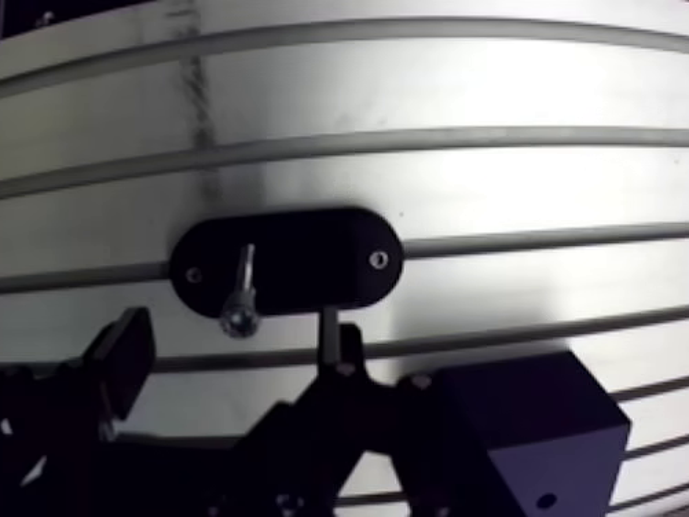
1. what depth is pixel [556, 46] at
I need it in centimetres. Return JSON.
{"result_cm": 21.5}
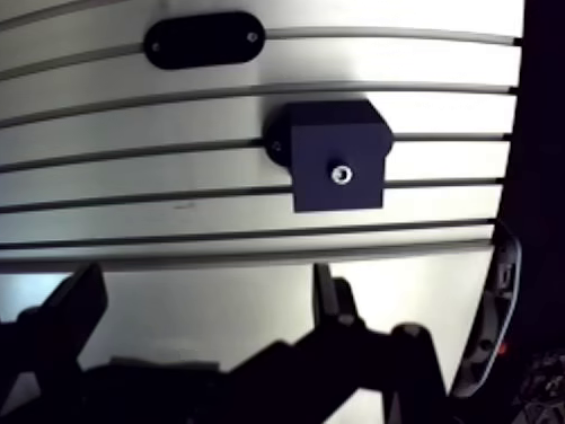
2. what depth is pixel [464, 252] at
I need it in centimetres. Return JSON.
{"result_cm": 45.5}
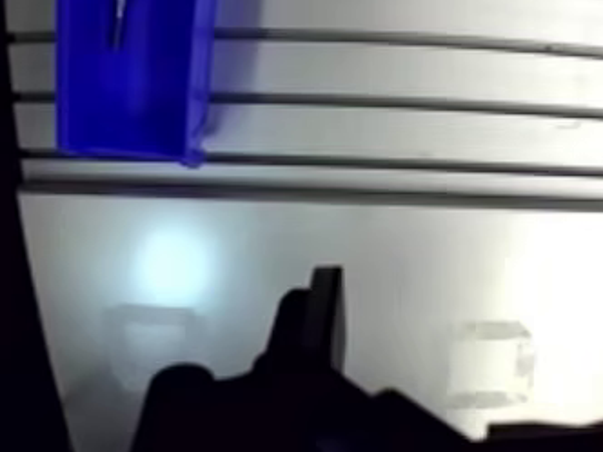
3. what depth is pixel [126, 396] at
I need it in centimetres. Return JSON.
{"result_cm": 65.5}
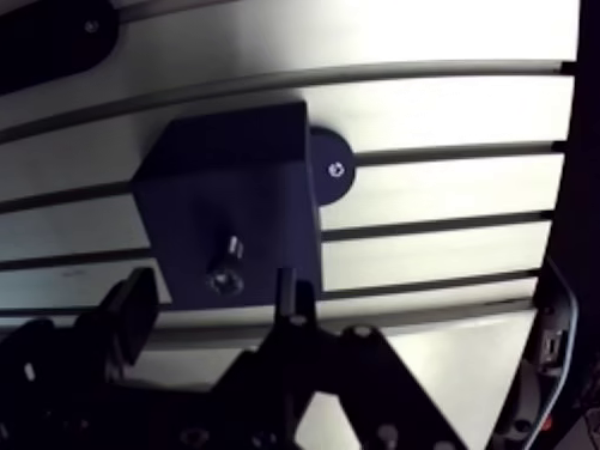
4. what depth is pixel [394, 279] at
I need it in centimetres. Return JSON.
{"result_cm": 30.2}
